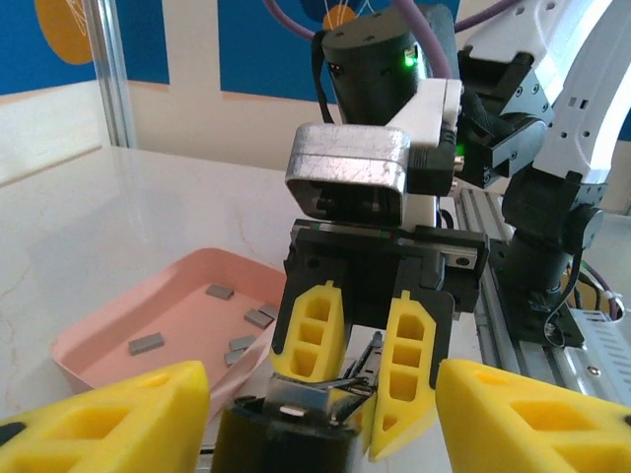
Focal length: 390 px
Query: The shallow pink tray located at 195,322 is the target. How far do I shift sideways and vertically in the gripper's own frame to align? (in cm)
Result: left by 11.8 / down by 16.3
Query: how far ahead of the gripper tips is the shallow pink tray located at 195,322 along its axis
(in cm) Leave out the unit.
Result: 22.7
